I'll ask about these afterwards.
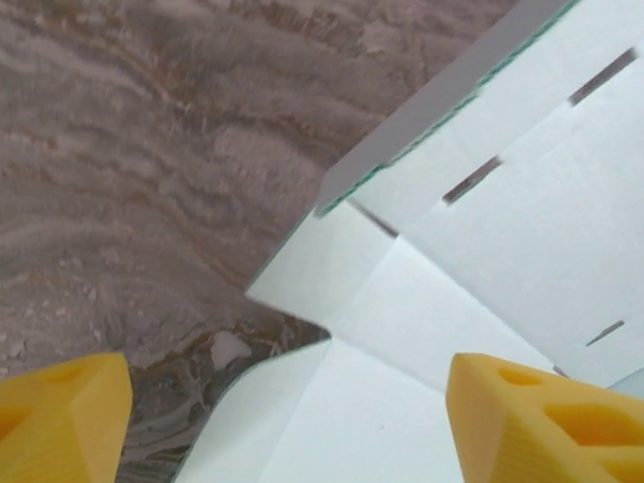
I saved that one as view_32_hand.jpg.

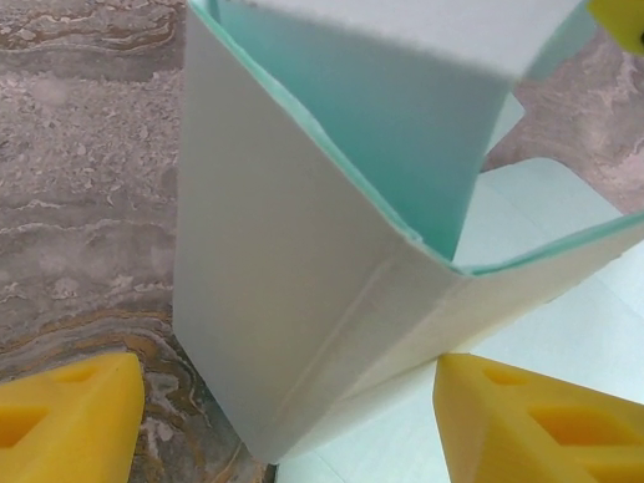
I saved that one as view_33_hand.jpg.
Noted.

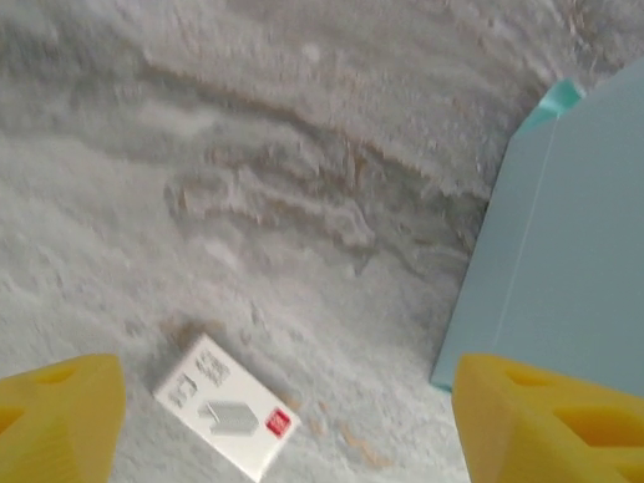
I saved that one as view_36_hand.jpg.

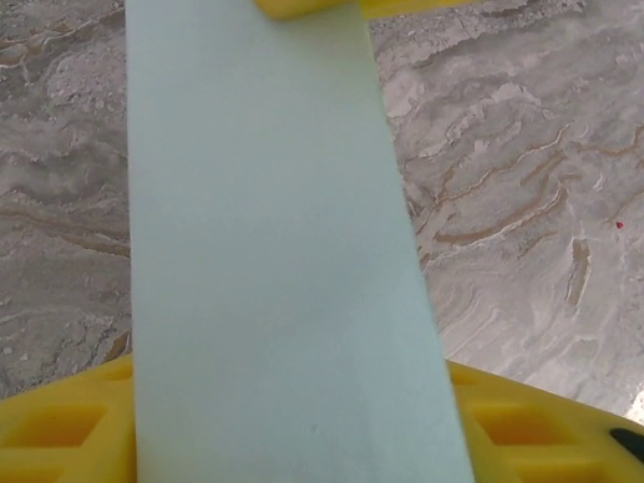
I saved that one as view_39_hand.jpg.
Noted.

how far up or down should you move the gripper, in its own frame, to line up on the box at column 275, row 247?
Move 3.7 centimetres up.

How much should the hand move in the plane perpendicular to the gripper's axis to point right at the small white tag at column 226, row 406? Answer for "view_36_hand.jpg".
2.4 centimetres left and 8.6 centimetres down, then it's aligned.

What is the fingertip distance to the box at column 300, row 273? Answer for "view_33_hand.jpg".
roughly 3.5 centimetres

